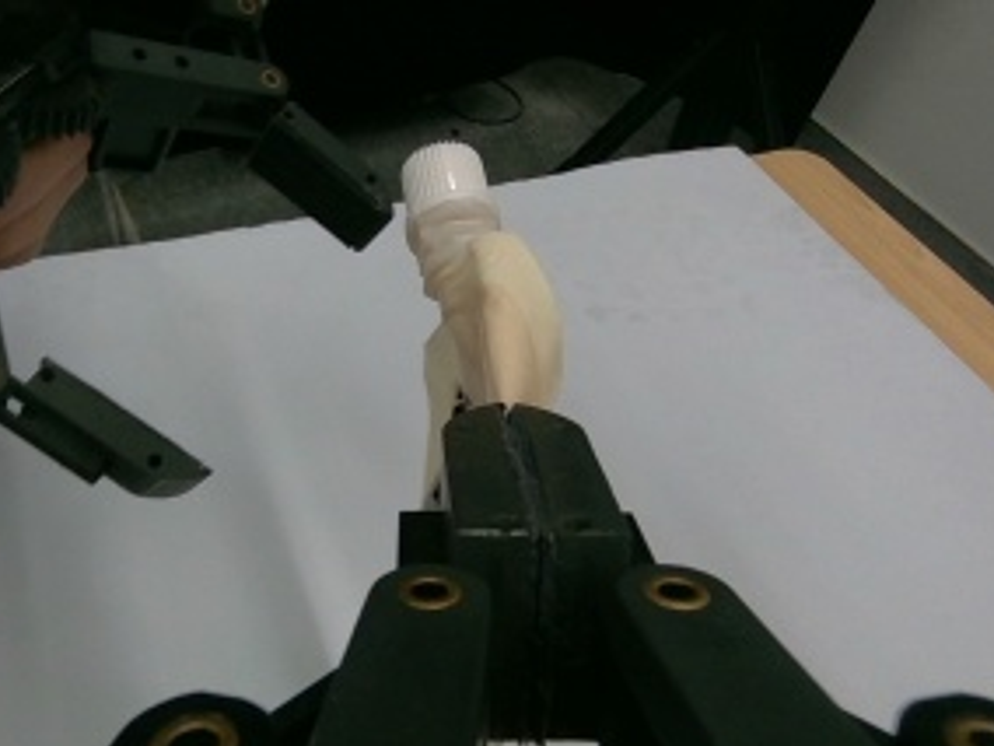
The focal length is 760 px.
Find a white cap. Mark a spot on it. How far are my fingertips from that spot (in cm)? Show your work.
Where the fingertips would meet: pixel (499, 463), depth ≈ 11.2 cm
White cap: pixel (442, 173), depth ≈ 12.3 cm
Ahead = object depth - fingertip depth = 12.3 - 11.2 = 1.1 cm
Right of the fingertips ≈ -0.8 cm
Down from the fingertips ≈ -4.6 cm
Straight-line distance = sqrt(ahead^2 + right^2 + down^2) = sqrt(1.1^2 + (-0.8)^2 + (-4.6)^2) = 4.8 cm
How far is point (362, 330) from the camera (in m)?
0.393
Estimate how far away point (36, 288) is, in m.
0.392
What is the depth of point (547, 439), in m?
0.092
